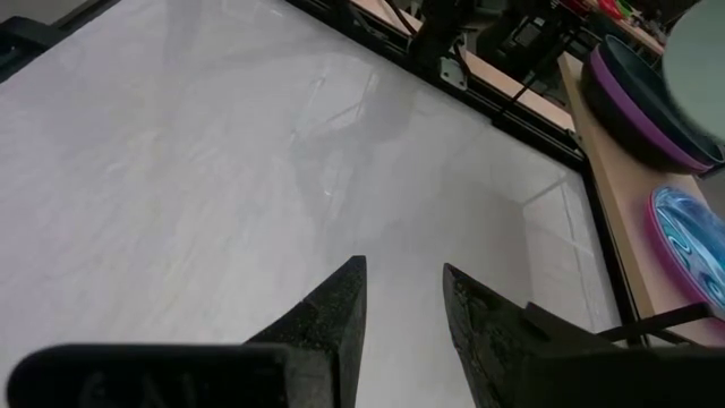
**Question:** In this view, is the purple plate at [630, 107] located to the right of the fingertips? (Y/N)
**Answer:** Y

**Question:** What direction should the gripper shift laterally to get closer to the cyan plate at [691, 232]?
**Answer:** right

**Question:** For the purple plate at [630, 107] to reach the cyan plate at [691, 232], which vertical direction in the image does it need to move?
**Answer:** down

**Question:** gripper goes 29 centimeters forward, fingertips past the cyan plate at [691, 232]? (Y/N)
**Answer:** Y

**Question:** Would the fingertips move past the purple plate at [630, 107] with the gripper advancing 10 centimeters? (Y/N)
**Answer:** N

